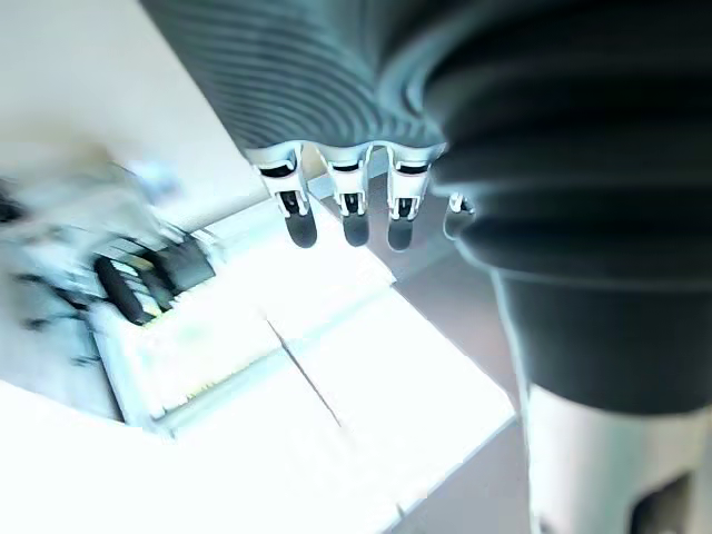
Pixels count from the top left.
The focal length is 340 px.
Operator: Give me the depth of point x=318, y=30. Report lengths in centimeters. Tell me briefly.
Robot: Close to 6.1 cm.
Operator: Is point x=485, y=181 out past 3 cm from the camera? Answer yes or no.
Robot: Yes.
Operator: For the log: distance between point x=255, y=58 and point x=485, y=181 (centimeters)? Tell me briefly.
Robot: Around 5.1 cm.
